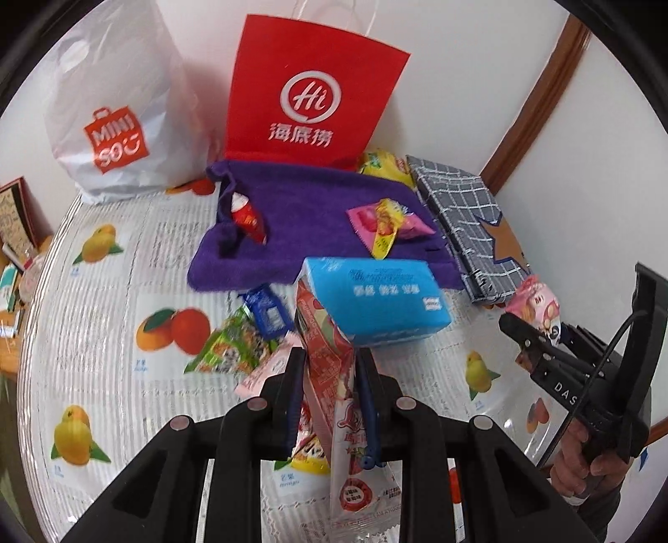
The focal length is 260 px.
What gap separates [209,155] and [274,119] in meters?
0.119

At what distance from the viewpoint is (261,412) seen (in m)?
0.071

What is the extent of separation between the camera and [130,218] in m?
0.269

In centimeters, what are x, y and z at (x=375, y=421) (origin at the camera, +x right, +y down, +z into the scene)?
(1.4, 4.0, 7.0)

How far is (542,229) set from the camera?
489 millimetres

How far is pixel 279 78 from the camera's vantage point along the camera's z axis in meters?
0.250

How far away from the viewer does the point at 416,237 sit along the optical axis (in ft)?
1.295

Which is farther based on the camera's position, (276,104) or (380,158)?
(380,158)

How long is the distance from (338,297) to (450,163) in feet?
1.920

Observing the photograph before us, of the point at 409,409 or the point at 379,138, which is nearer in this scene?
the point at 409,409

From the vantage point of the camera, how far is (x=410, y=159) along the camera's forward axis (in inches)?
18.73

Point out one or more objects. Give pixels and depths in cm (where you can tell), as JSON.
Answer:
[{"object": "thin red-and-pink sachet", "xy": [330, 368], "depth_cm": 10.7}, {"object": "blue box", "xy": [376, 301], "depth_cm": 24.0}, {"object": "desk", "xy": [105, 293]}]

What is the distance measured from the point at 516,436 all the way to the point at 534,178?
0.635 meters

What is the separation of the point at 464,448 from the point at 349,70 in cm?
39.9

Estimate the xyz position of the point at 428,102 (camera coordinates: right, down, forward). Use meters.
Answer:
(0.215, -0.409, 0.417)

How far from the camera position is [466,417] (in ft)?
0.840

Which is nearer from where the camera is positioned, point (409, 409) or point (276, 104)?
point (409, 409)

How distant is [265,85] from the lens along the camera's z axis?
25.5cm
